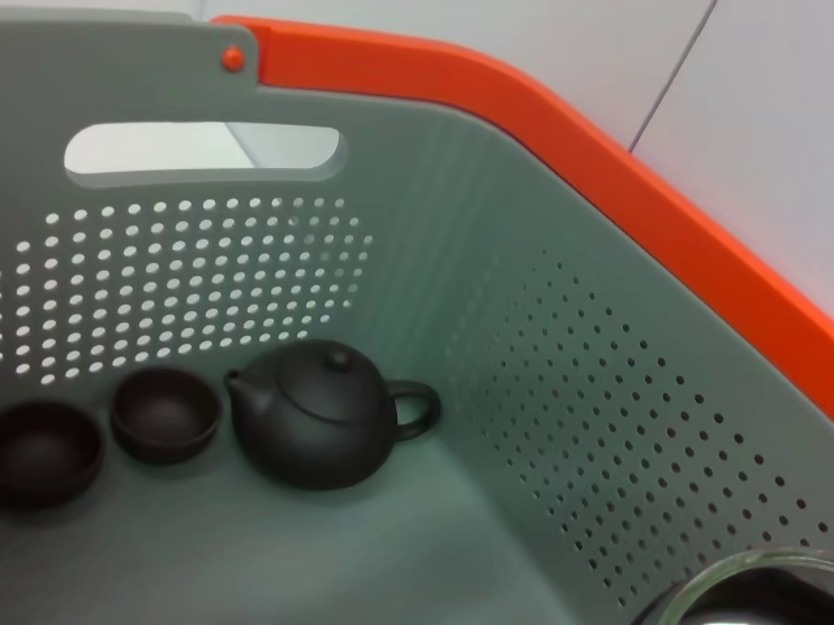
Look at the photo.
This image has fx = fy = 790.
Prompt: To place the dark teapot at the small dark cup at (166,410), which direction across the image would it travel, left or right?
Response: Left

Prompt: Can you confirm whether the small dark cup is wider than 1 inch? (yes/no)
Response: Yes

